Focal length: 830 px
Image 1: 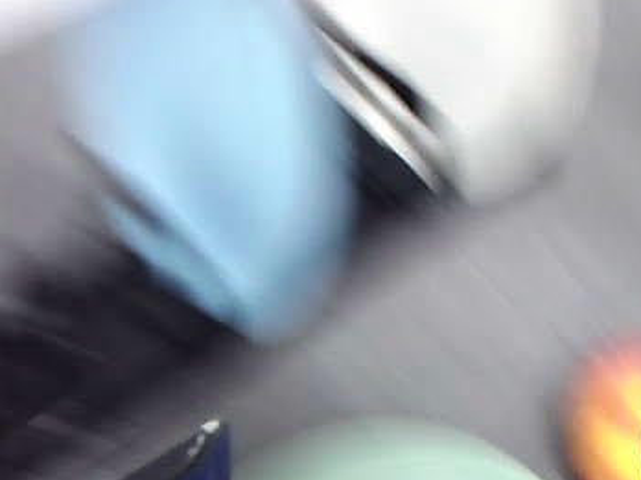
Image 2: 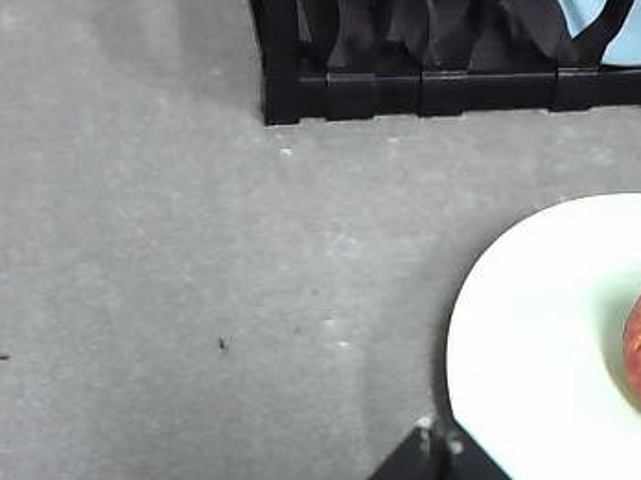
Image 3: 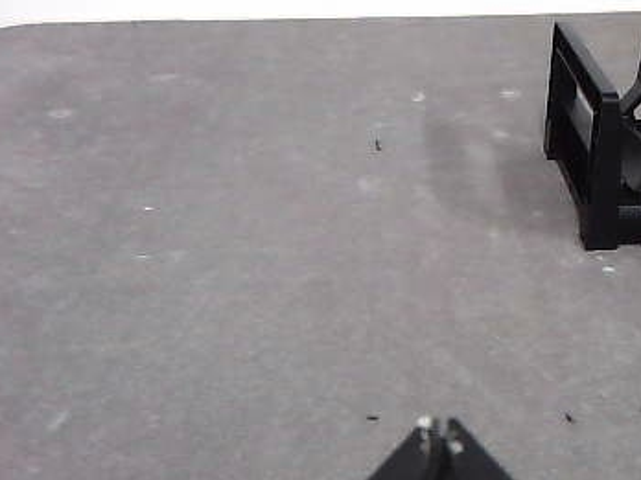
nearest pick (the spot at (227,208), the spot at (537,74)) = The spot at (227,208)
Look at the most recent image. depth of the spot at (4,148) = 21 in
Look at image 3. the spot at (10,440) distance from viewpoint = 12 in
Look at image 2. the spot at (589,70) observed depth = 16 in
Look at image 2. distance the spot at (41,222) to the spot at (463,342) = 7 in
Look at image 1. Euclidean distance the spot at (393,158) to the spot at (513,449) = 8 in
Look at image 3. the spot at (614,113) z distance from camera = 14 in
